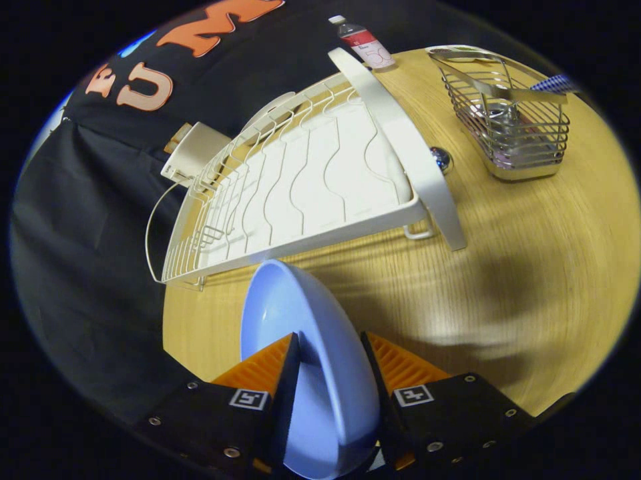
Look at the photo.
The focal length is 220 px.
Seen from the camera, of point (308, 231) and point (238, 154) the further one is point (238, 154).
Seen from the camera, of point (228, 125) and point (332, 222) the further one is point (228, 125).
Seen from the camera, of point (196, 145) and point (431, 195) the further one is point (196, 145).
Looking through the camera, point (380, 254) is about 17 centimeters away.
